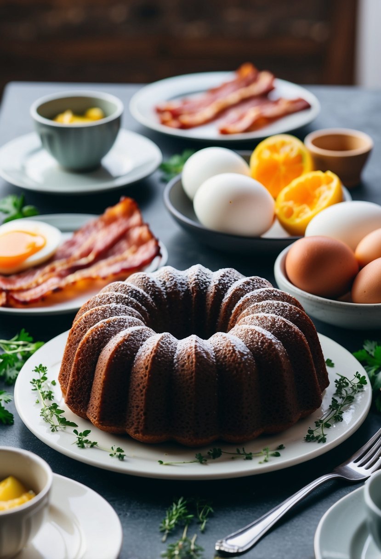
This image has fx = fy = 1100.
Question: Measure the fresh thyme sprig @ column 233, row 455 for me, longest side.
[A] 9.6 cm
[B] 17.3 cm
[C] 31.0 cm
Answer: [A]

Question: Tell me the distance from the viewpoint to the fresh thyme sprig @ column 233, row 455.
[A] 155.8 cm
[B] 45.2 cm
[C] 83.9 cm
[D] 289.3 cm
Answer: [C]

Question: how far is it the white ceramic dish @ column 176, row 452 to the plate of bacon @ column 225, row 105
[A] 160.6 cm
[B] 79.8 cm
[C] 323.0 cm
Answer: [B]

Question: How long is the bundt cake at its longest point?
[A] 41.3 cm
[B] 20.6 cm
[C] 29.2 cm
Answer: [B]

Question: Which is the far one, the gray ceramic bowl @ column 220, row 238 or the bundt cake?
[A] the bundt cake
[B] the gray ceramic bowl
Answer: [B]

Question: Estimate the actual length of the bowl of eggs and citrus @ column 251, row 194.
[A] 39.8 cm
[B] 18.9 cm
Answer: [B]

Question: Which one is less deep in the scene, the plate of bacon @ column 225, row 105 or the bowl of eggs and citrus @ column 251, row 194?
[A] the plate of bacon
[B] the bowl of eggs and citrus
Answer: [B]

